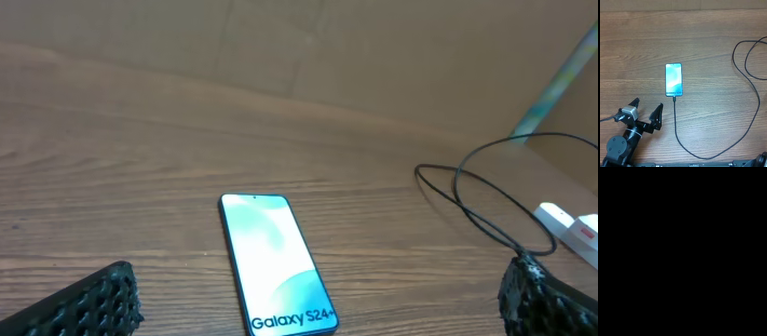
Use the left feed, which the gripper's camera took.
fingertips to the phone at pixel (276, 264): 0.223 meters
